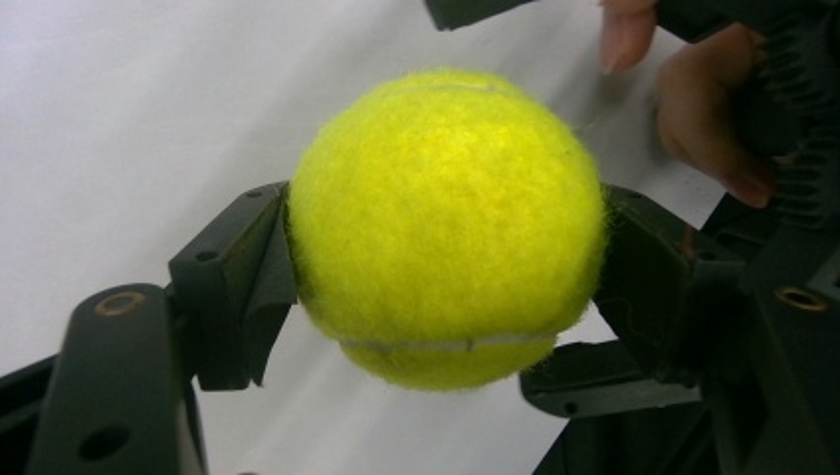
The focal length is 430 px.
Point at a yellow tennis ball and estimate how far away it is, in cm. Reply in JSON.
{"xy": [446, 216], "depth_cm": 7.4}
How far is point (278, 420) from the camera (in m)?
0.170
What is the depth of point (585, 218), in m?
0.084
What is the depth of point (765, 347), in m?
0.062
